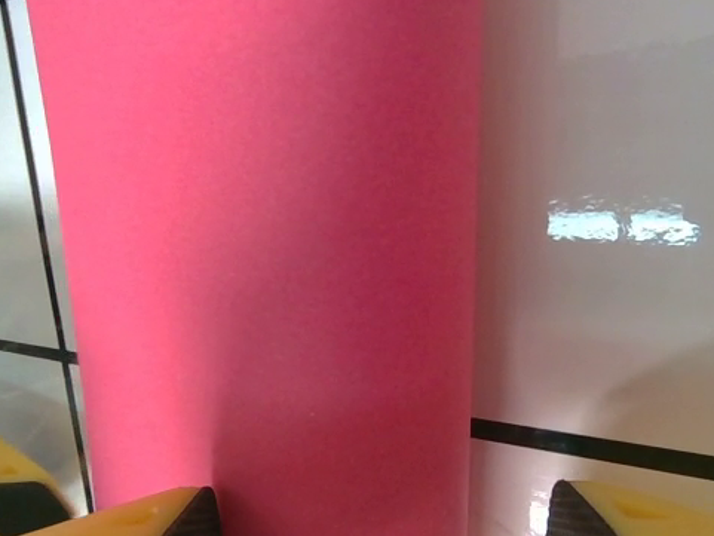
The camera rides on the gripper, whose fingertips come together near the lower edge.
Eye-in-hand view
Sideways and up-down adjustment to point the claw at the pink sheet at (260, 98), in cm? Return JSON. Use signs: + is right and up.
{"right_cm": -2, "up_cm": 6}
